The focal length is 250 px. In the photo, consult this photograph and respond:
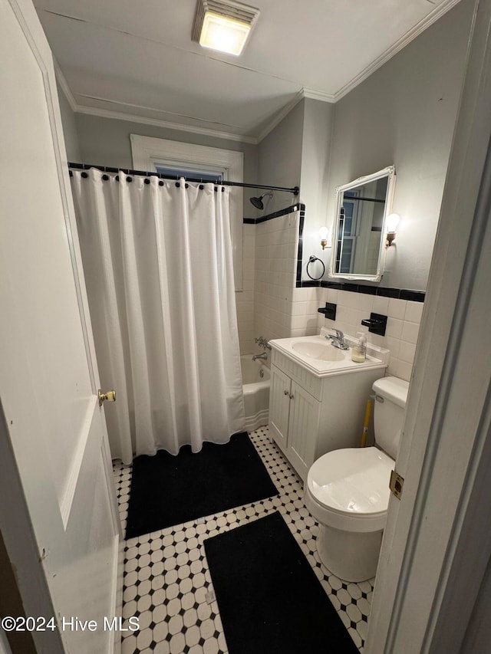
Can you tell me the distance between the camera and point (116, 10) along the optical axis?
1.21m

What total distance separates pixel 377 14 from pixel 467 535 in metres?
2.01

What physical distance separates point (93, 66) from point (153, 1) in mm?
647

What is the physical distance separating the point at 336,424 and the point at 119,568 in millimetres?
1218

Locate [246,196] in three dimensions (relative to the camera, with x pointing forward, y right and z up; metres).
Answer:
(2.44, 0.01, 1.25)

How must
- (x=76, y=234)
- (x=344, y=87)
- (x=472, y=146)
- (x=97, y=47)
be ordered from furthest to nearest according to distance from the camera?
(x=344, y=87) > (x=97, y=47) > (x=76, y=234) > (x=472, y=146)

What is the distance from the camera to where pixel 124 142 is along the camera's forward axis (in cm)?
207

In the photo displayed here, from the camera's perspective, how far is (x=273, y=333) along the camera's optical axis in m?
2.29

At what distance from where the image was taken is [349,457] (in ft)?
4.20

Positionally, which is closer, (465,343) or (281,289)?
(465,343)

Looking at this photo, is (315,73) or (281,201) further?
(281,201)

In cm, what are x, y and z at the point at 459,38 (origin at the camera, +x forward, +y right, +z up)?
(112, 94, 127)

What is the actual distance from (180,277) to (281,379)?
0.97 metres

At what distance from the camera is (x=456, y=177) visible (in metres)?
0.43

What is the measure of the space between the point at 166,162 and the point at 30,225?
7.00 ft

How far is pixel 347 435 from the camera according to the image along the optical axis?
1511mm

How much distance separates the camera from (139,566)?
3.96ft

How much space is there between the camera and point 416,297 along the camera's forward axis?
4.32ft

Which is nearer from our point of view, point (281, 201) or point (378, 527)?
point (378, 527)

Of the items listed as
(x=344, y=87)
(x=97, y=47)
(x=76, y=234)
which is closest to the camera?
(x=76, y=234)

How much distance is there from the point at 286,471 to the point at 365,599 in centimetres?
71

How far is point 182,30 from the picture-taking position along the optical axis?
131cm

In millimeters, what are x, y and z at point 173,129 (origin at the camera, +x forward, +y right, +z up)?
(2150, -611, 1669)
